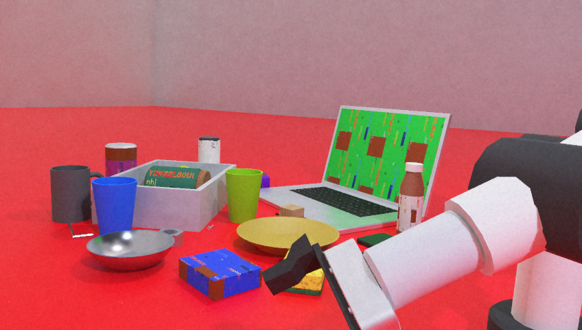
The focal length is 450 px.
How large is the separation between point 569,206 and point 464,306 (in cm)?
32.4

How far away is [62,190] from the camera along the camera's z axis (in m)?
0.808

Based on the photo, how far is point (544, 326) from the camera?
0.439 m

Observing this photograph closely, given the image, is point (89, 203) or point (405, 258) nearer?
point (405, 258)

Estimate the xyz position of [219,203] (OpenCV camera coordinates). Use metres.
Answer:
(-0.149, 0.079, 0.939)

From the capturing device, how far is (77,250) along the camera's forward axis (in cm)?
69.0

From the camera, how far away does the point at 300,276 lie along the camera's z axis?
353 millimetres

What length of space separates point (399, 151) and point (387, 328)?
76.9 cm

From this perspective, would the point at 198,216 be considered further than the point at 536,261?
Yes

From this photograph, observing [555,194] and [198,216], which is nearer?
[555,194]

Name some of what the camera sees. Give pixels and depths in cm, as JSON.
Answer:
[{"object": "cup", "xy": [243, 193], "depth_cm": 85.1}, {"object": "mug", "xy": [71, 193], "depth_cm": 81.2}, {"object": "laptop", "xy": [368, 168], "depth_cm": 109.9}, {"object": "box", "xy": [219, 273], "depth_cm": 56.3}]

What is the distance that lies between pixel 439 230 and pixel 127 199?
1.890 ft

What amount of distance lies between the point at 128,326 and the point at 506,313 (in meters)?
0.400

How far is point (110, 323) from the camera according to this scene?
0.485 metres

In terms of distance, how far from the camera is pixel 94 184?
736 millimetres

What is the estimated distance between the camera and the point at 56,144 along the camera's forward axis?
182.6 cm

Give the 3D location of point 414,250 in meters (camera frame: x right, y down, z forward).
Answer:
(0.084, 0.058, 0.308)

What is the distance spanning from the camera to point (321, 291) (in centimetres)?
58.7
